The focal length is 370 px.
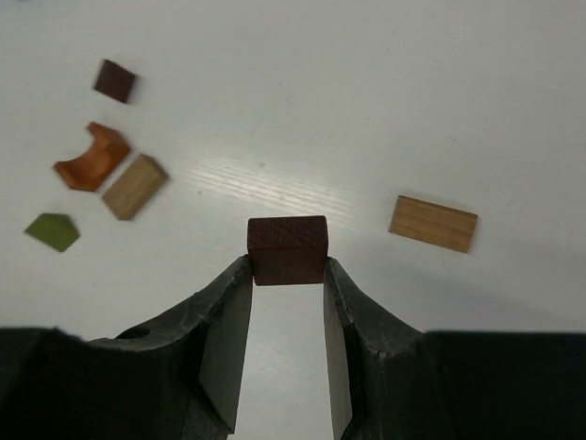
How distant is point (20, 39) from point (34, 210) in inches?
7.18

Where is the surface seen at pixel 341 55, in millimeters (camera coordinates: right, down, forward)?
(41, -140, 311)

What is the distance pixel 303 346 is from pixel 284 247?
20.0 cm

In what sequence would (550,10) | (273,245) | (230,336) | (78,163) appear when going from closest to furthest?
(230,336) → (273,245) → (550,10) → (78,163)

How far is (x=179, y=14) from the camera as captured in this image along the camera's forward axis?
35.0 cm

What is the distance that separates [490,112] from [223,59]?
0.763 ft

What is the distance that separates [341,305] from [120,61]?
0.37m

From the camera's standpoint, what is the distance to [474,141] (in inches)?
11.15

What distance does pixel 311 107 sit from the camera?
12.43 inches

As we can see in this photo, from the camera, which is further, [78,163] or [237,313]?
[78,163]

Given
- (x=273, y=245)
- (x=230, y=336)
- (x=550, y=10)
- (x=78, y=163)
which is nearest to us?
(x=230, y=336)

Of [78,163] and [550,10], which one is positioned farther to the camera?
[78,163]

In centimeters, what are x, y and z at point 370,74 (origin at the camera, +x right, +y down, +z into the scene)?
(6.4, -12.1, 30.5)

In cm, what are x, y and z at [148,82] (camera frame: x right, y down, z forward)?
(-13.8, -13.1, 35.5)

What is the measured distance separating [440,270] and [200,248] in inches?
8.07

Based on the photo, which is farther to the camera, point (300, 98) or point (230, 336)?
point (300, 98)

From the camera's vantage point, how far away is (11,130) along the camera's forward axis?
1.288 feet

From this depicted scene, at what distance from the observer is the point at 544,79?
273 millimetres

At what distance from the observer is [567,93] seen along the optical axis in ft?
0.88

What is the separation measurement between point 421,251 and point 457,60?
154mm

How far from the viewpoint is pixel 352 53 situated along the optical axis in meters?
0.31

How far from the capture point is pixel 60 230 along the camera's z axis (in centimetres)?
35.9

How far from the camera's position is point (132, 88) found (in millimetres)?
359
